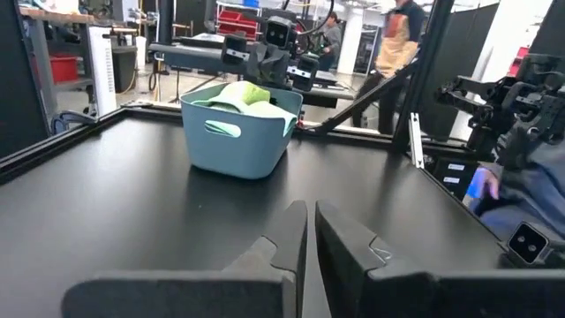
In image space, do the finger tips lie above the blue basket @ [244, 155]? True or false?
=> False.
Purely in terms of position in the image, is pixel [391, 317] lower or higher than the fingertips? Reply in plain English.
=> In the image, pixel [391, 317] appears lower than the fingertips.
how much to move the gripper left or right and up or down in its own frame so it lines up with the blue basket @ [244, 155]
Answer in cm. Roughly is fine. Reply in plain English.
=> To center the blue basket @ [244, 155] on the tool axis, the gripper moves 8 cm left and 9 cm down.
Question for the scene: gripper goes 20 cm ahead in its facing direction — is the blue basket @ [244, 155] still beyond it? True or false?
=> True.
